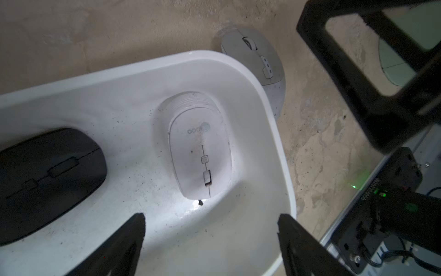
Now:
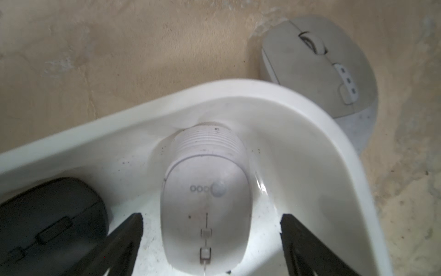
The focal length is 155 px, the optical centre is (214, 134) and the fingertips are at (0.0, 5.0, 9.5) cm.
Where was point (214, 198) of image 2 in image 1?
[204, 133]
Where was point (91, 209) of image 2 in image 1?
[93, 154]
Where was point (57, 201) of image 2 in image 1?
[64, 145]
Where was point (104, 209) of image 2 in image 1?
[104, 157]
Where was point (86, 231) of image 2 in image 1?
[90, 170]
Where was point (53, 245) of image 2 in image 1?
[62, 178]
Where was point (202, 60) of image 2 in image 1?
[180, 49]
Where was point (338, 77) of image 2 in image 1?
[263, 63]
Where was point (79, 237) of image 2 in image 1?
[85, 174]
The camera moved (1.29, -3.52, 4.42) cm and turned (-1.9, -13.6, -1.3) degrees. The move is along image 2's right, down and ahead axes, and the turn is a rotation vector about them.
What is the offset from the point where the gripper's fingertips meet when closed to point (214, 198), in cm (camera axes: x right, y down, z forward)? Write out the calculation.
Same point in image 1: (204, 133)
Lens distortion: small
With the camera's turn undone = (204, 133) rotated by (1.9, 13.6, 1.3) degrees = (241, 128)
Shift in y = 128 - 198 = -70 px
Pixels from centre = 128 - 134 = -6 px
Depth = (focal length * move down - pixels from centre * move ahead) / shift = (155 * (-3.52) - (-6) * 4.42) / (-70) = (-545.6 - (-26.52)) / (-70) = -519.08 / (-70) = 7.4 cm
Right of the camera: about 0.0 cm
Down from the camera: about 2.9 cm
Offset = (right, down, depth) - fingertips = (0.0, 2.9, 7.4) - (0.0, 5.0, 9.5) = (0.0, -2.1, -2.1) cm
Between the fingers? no
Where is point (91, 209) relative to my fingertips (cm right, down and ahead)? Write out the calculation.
Same point in image 1: (93, 154)
Lens distortion: small
With the camera's turn undone = (93, 154) rotated by (1.9, 13.6, 1.3) degrees = (144, 144)
Shift in y = 144 - 209 = -65 px
Pixels from centre = 144 - 134 = 10 px
Depth = (focal length * move down - pixels from centre * move ahead) / shift = (155 * (-3.52) - 10 * 4.42) / (-65) = (-545.6 - 44.2) / (-65) = -589.8 / (-65) = 9.1 cm
Right of the camera: about -7.2 cm
Down from the camera: about 4.2 cm
Offset = (right, down, depth) - fingertips = (-7.2, 4.2, 9.1) - (0.0, 5.0, 9.5) = (-7.2, -0.8, -0.4) cm
Between the fingers? no
